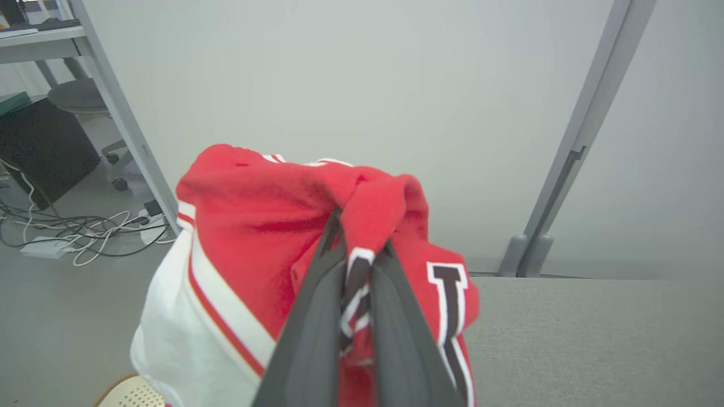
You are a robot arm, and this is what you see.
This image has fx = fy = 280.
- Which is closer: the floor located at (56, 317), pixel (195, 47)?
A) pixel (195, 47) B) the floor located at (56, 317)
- A
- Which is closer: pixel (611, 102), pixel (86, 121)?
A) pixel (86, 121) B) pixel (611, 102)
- B
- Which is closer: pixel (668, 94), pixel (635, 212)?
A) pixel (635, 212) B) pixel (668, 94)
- B
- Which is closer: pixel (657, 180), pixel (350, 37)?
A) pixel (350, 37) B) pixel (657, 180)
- A
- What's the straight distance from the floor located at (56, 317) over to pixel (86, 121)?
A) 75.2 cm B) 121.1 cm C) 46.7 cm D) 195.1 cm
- D
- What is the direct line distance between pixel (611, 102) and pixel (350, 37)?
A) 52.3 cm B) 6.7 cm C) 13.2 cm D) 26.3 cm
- A
